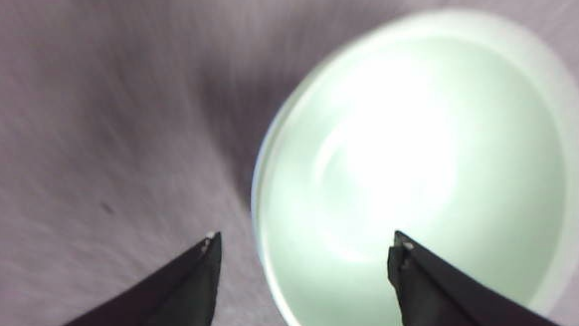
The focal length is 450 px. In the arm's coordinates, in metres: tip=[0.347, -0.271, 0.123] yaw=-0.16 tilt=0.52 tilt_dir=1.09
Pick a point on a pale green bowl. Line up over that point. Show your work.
Pale green bowl: at (442, 131)
Where the gripper would land: (281, 238)
Gap right in the picture ≈ 0.091 m
Gap up in the picture ≈ 0.054 m
Picture right, in the arm's axes = (cos(yaw), sin(yaw)) = (cos(-0.16), sin(-0.16)) = (0.987, -0.159)
Picture up, in the arm's axes = (-sin(yaw), cos(yaw)) = (0.159, 0.987)
Move = gap right · picture right + gap up · picture up = 0.091 · (0.987, -0.159) + 0.054 · (0.159, 0.987) = (0.098, 0.039) m
Target = tip + move = (0.347, -0.271) + (0.098, 0.039) = (0.445, -0.232) m
Distance to move = √(0.098² + 0.039²) = 0.105 m
Lined up before moving (within 0.02 m)? 0.105 ≥ 0.02, so no
